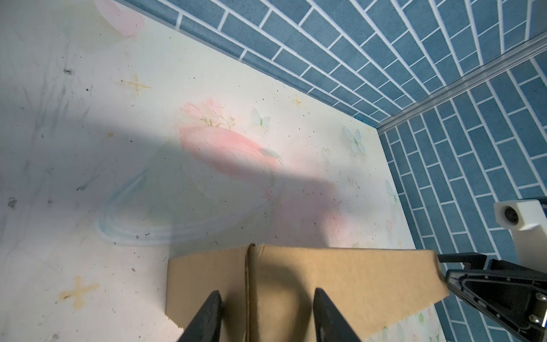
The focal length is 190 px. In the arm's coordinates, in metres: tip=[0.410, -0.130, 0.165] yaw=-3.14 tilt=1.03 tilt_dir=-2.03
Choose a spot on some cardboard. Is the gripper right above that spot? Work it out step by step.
Cardboard: pixel (379, 285)
Where the gripper would land: (264, 298)
Offset right in the picture: about 0.097 m
Offset up in the picture: about 0.002 m
Picture right, in the arm's axes = (cos(yaw), sin(yaw)) = (cos(-3.14), sin(-3.14)) = (-1.000, -0.002)
Picture up, in the arm's axes = (-sin(yaw), cos(yaw)) = (0.002, -1.000)
Move = offset right * picture right + offset up * picture up = 0.097 * (-1.000, -0.002) + 0.002 * (0.002, -1.000) = (-0.097, -0.002) m
Target = tip + move = (0.410, -0.130) + (-0.097, -0.002) = (0.313, -0.132) m
Length of the move = sqrt((-0.097)^2 + (-0.002)^2) = 0.097 m
Lined up (within 0.02 m)? 0.097 >= 0.02, so no
